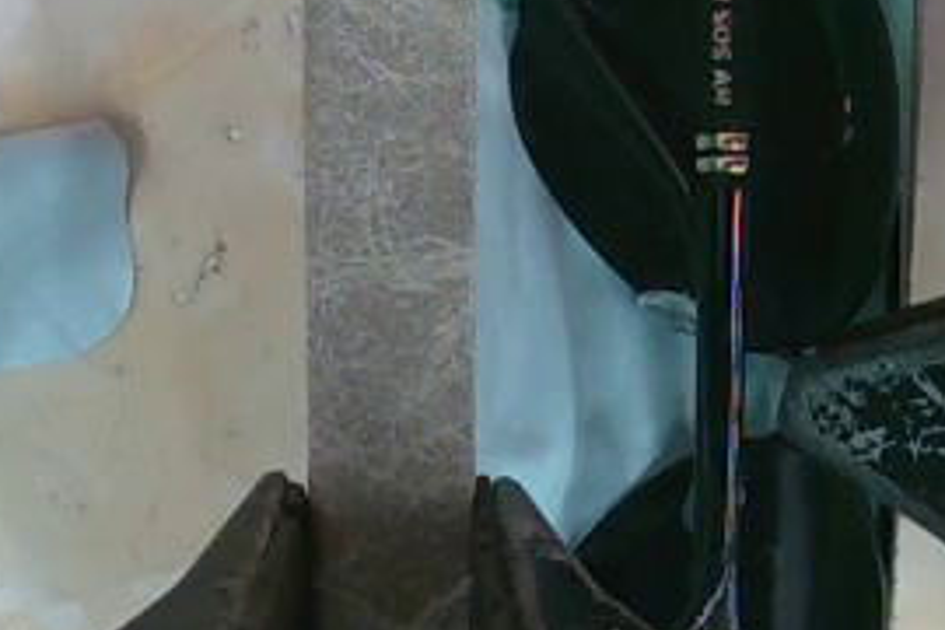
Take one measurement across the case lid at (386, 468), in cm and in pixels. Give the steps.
Physical size ≈ 1.6 cm
Endpoints: (311, 469), (475, 468)
Size in pixels = √((475 - 311)² + (469 - 468)²) = 164 px
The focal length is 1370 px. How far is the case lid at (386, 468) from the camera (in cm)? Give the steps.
Distance from the camera = focal length × physical size / size in pixels = 1370 × 1.6 / 164 = 13.4 cm
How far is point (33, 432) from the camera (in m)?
0.207
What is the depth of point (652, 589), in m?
0.200
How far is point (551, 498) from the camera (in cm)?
20.6
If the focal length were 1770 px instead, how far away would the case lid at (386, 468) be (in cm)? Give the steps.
Distance from the camera = focal length × physical size / size in pixels = 1770 × 1.6 / 164 = 17.3 cm
